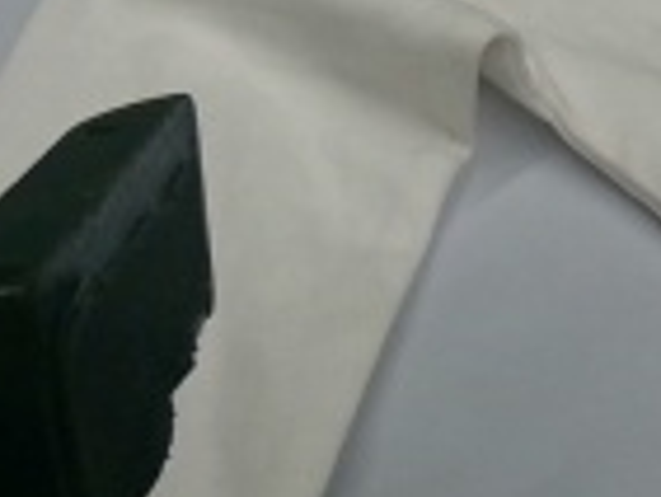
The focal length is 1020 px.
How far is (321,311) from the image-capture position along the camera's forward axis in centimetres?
20.7

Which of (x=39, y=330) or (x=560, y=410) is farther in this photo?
(x=560, y=410)

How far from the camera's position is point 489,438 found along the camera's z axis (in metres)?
0.191

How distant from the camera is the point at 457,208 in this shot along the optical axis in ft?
0.726

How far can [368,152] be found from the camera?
0.231 meters

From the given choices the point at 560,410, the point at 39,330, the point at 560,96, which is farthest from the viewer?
the point at 560,96

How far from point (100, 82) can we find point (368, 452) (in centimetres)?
11.1

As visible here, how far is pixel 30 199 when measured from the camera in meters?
0.089

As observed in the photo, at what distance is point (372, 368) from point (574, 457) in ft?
0.138

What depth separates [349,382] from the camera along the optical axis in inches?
7.80

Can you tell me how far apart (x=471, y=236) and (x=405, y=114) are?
37 millimetres

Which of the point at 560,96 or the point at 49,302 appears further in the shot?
the point at 560,96

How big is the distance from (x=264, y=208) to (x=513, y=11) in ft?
0.269

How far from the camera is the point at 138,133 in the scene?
100 mm

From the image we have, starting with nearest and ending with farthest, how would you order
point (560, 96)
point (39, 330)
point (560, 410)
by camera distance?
point (39, 330) → point (560, 410) → point (560, 96)

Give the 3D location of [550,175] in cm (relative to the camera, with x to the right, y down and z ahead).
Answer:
(5.0, -1.6, 22.6)

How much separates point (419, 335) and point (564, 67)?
0.077m

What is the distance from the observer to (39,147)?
9.14 inches

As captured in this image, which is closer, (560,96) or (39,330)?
(39,330)

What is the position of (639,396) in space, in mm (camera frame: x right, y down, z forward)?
(61, 29, 194)

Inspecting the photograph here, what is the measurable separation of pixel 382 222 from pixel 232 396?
0.050 m

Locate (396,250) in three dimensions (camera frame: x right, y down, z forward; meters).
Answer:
(0.014, 0.000, 0.215)

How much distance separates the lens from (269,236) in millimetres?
218
